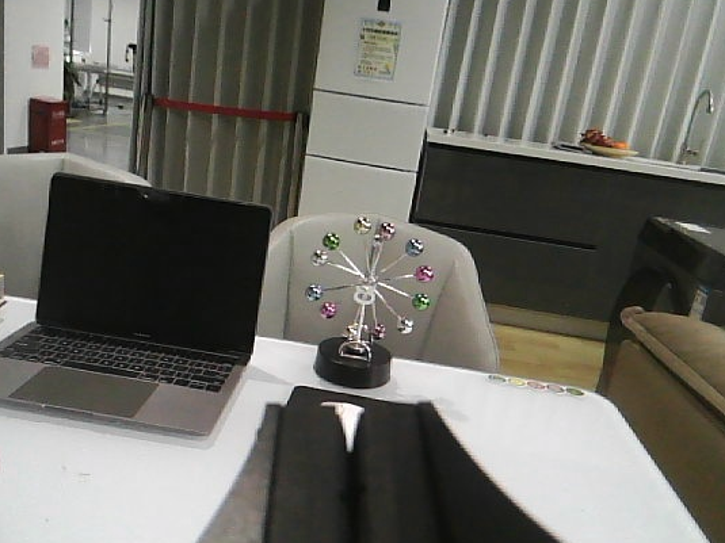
shallower of pixel (x=304, y=367) and pixel (x=699, y=317): Pixel (x=304, y=367).
farther of pixel (x=130, y=244) and pixel (x=640, y=383): Pixel (x=640, y=383).
spatial distance pixel (x=304, y=367) to pixel (x=130, y=244): 286 mm.
